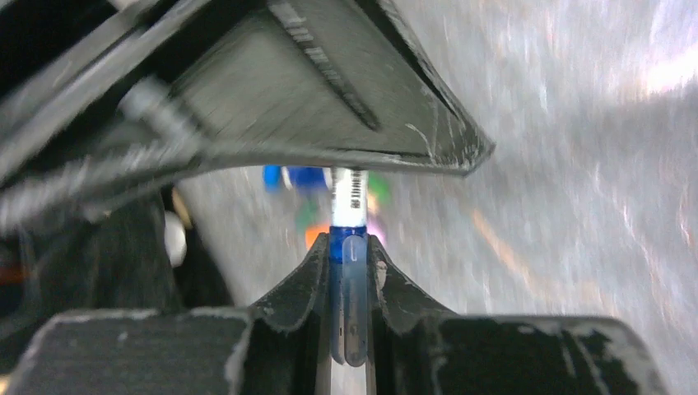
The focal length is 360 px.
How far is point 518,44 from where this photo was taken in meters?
0.23

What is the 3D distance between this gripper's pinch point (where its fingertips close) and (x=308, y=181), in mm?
198

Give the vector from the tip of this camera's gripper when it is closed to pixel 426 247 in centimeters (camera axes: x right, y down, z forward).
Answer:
(6.5, 2.4, 16.2)

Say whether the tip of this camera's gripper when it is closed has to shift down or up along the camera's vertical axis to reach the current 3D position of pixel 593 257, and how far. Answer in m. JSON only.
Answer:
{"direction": "down", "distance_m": 0.024}

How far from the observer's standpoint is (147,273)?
13.26 inches

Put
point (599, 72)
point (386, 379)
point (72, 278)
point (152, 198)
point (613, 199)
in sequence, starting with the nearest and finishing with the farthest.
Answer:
point (386, 379) < point (599, 72) < point (613, 199) < point (72, 278) < point (152, 198)

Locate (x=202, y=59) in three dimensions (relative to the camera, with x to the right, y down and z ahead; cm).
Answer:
(-3.9, -3.5, 9.0)

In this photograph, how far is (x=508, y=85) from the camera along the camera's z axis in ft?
0.79

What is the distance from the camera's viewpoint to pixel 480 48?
9.50 inches

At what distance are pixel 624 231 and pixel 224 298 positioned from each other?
385 millimetres

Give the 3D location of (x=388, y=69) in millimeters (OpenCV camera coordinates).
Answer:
(10, -40, 110)

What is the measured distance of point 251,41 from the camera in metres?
0.10

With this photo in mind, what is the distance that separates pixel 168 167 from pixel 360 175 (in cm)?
5.7

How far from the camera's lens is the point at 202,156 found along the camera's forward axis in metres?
0.09

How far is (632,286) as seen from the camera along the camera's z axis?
0.828 feet

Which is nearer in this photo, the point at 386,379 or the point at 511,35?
the point at 386,379

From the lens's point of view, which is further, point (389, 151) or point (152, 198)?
point (152, 198)

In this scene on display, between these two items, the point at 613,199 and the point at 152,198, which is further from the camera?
the point at 152,198

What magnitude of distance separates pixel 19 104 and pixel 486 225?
27.5 cm

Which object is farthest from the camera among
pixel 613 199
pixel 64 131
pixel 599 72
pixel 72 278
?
pixel 72 278

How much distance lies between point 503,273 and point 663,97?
0.519ft

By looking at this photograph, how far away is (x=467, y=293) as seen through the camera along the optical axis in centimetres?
31.0

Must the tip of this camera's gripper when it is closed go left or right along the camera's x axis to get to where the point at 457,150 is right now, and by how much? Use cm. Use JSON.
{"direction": "right", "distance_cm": 3.6}

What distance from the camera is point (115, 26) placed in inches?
3.23

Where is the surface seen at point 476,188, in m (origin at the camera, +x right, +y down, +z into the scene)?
(0.095, -0.008, 0.275)

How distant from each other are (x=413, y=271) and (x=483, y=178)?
0.355 feet

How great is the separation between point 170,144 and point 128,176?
1.3 centimetres
